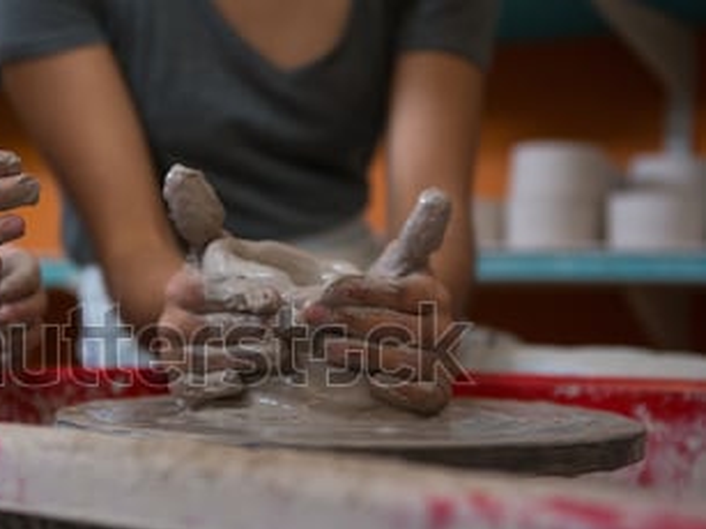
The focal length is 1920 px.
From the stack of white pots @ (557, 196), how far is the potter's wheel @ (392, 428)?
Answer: 1045 mm.
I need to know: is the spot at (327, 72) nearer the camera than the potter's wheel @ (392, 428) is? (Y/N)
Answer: N.
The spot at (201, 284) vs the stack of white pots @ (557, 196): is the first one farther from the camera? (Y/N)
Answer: N.
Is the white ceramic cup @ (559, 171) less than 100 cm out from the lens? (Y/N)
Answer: N.
